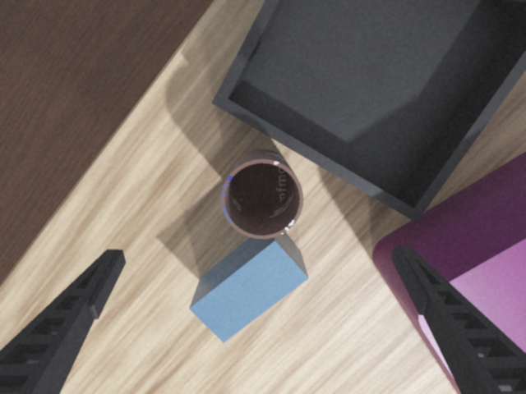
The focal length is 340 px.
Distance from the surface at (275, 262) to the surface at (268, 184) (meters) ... 0.057 m
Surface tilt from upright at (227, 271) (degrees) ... 0°
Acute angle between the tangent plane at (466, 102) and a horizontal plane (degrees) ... 90°
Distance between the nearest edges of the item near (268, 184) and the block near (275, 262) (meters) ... 0.008 m
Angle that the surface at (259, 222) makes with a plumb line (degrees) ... 1°
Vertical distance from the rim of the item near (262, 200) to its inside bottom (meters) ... 0.056 m
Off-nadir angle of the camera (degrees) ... 14°
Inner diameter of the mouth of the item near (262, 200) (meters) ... 0.040 m
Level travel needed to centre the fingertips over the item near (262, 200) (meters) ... 0.009 m
